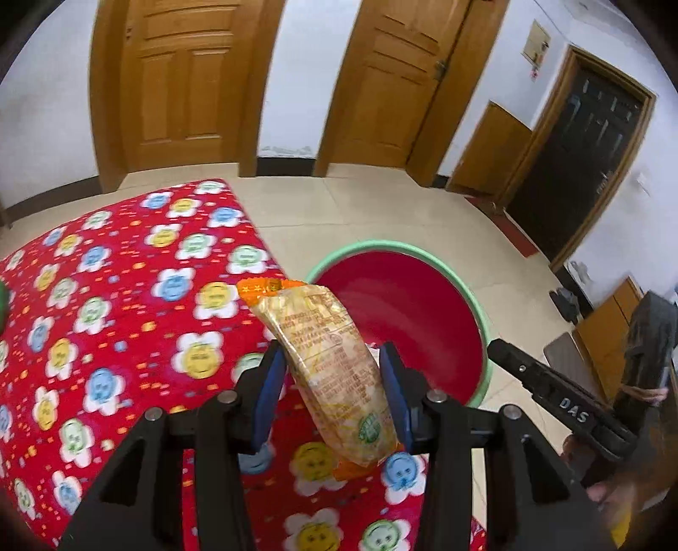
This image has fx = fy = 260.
The distance from the camera to the spot at pixel [354, 207] is 141 centimeters.
When the spot at pixel [144, 123] and the spot at pixel [402, 133] are compared by distance to the camera, the closer is the spot at pixel [144, 123].
The distance from the spot at pixel [279, 340] to the spot at pixel [230, 382] is 8 centimeters.
The depth of the spot at pixel [279, 340] is 10 centimeters.
The estimated distance from the spot at pixel [402, 133] to the spot at pixel [354, 207] is 87 centimeters.
The spot at pixel [259, 196] appears at a camera distance of 128 centimeters.
As the crow flies, the spot at pixel [144, 123] to the spot at pixel [259, 196] is 89 centimeters.
